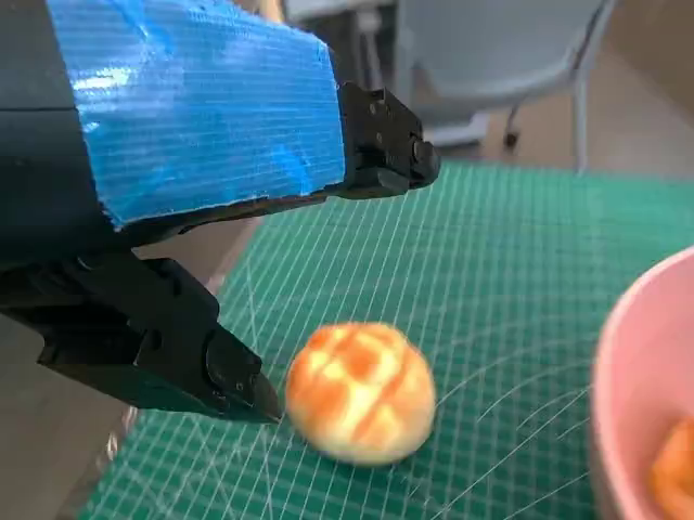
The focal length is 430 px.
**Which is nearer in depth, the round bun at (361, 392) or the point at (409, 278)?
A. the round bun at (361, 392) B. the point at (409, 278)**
A. the round bun at (361, 392)

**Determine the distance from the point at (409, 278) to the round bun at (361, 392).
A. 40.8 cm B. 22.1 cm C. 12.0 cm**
C. 12.0 cm

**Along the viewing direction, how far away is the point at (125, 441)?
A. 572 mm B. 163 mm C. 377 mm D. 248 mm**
D. 248 mm

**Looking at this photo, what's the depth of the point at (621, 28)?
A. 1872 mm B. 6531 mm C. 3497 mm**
A. 1872 mm

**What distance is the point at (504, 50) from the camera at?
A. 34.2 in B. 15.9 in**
A. 34.2 in

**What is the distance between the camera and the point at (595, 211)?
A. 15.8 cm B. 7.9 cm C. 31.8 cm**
C. 31.8 cm

